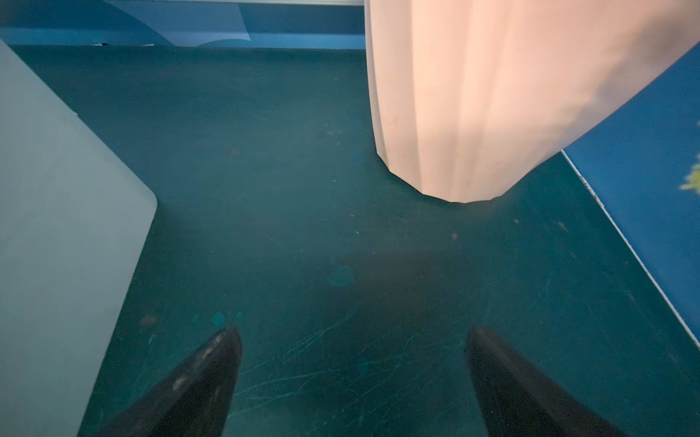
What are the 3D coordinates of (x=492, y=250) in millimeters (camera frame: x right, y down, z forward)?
(117, 31, 199)

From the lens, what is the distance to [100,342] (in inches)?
5.80

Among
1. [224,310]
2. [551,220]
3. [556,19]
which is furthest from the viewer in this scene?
[551,220]

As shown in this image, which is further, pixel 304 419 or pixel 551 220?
pixel 551 220

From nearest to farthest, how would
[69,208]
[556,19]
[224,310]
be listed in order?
[556,19] → [69,208] → [224,310]

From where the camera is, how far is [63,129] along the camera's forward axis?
12.6 centimetres

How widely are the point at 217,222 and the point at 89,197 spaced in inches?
2.96

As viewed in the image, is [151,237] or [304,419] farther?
[151,237]

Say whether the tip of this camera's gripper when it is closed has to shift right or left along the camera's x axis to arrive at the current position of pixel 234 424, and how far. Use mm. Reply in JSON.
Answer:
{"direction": "left", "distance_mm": 64}

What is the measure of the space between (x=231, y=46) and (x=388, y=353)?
425mm

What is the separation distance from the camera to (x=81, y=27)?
1.147 ft

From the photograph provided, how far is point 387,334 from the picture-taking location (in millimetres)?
163

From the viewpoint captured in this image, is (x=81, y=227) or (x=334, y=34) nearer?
(x=81, y=227)

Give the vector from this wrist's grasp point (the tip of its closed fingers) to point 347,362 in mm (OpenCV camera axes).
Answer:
(-1, 38, 57)

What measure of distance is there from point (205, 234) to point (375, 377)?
0.520ft

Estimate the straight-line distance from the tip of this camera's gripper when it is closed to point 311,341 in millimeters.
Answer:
74

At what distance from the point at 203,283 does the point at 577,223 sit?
1.024ft

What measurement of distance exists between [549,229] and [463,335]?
0.411 feet

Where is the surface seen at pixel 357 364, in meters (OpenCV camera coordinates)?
(0.006, 0.090, 0.152)

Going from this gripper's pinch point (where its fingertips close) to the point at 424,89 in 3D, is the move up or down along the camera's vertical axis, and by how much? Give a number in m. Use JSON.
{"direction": "up", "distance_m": 0.113}

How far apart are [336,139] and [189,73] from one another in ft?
0.74

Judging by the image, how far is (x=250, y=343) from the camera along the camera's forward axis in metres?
0.16

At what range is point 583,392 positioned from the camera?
0.15m

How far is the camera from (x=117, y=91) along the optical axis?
0.950 feet

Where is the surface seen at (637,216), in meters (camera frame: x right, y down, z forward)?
(0.246, 0.006, 0.208)

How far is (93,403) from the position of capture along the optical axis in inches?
5.44

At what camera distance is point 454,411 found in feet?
0.47
